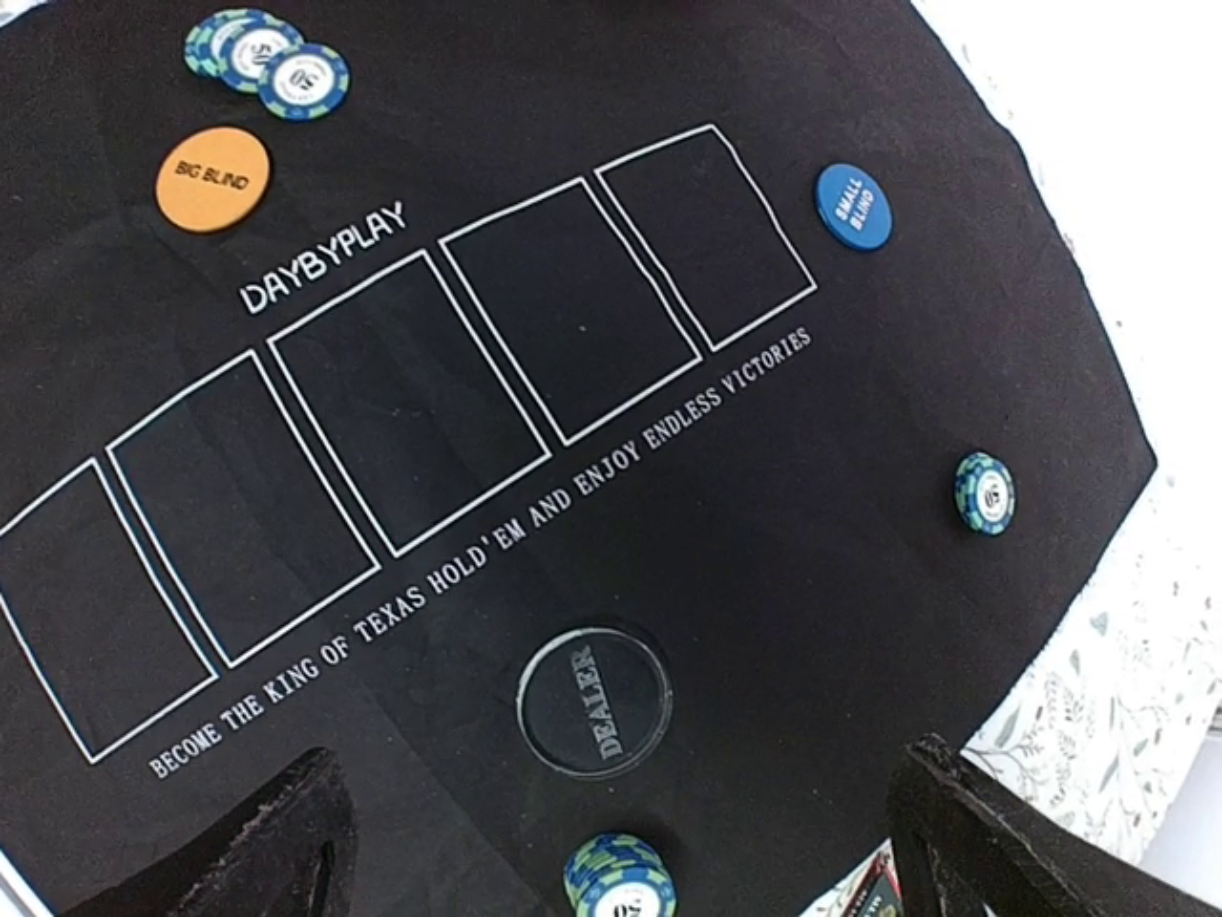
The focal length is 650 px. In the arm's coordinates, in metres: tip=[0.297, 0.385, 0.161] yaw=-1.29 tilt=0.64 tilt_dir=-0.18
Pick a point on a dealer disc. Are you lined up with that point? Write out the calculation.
Dealer disc: at (592, 700)
Spot straight below the gripper: (496, 647)
Gap right in the picture ≈ 0.035 m
Gap up in the picture ≈ -0.023 m
Picture right, in the arm's axes = (cos(yaw), sin(yaw)) = (cos(-1.29), sin(-1.29)) = (0.277, -0.961)
Picture up, in the arm's axes = (-sin(yaw), cos(yaw)) = (0.961, 0.277)
Move = gap right · picture right + gap up · picture up = 0.035 · (0.277, -0.961) + (-0.023) · (0.961, 0.277) = (-0.012, -0.040) m
Target = tip + move = (0.297, 0.385) + (-0.012, -0.040) = (0.285, 0.345) m
Length of the move = √((-0.012)² + (-0.040)²) = 0.042 m
Lined up (within 0.02 m)? 0.042 ≥ 0.02, so no
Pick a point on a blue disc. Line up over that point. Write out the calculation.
Blue disc: at (854, 207)
Spot straight below the gripper: (496, 647)
Gap right in the picture ≈ 0.181 m
Gap up in the picture ≈ 0.204 m
Picture right, in the arm's axes = (cos(yaw), sin(yaw)) = (cos(-1.29), sin(-1.29)) = (0.277, -0.961)
Picture up, in the arm's axes = (-sin(yaw), cos(yaw)) = (0.961, 0.277)
Move = gap right · picture right + gap up · picture up = 0.181 · (0.277, -0.961) + 0.204 · (0.961, 0.277) = (0.246, -0.117) m
Target = tip + move = (0.297, 0.385) + (0.246, -0.117) = (0.543, 0.268) m
Length of the move = √(0.246² + (-0.117)²) = 0.272 m
Lined up before moving (within 0.02 m)? 0.272 ≥ 0.02, so no
